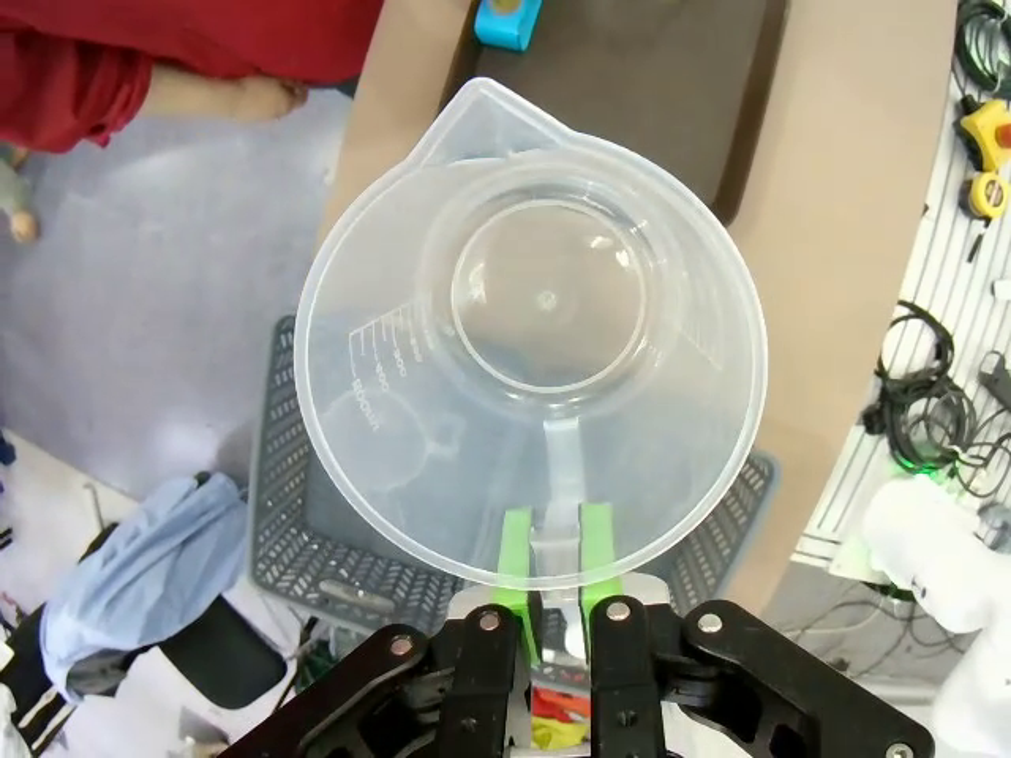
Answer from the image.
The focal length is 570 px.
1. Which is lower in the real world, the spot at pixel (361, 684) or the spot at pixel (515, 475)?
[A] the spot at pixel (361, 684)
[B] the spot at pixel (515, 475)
B
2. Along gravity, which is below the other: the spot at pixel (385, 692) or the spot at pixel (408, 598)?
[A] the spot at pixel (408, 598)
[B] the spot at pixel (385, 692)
A
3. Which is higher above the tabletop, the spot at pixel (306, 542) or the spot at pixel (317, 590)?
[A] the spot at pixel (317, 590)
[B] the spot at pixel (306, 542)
A
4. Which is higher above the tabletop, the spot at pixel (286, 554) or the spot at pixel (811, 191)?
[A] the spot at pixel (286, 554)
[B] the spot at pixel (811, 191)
A
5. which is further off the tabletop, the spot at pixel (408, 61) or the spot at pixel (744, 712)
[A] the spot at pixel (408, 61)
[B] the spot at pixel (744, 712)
B
